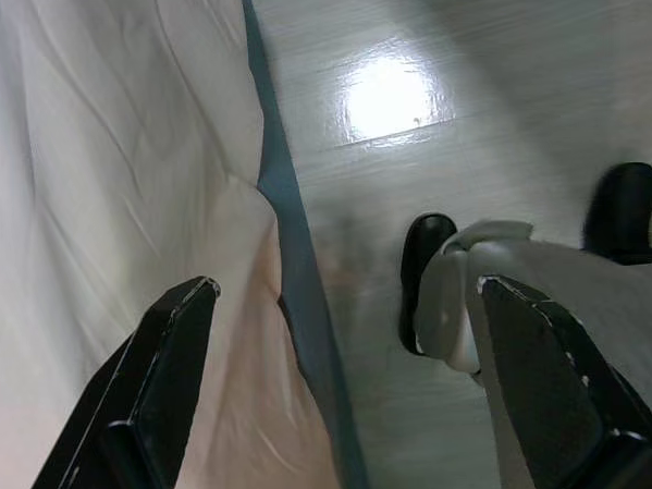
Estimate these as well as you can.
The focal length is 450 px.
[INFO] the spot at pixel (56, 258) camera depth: 15.6 centimeters
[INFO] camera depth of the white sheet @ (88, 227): 16.5 centimeters
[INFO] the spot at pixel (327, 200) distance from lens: 65.3 centimeters
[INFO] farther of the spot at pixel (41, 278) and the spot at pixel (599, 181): the spot at pixel (599, 181)
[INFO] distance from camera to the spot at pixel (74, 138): 17.0 centimeters
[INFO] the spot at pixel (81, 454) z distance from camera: 6.3 centimeters
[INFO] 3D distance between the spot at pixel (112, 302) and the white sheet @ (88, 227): 3.0 centimeters
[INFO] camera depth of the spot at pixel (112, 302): 16.4 centimeters
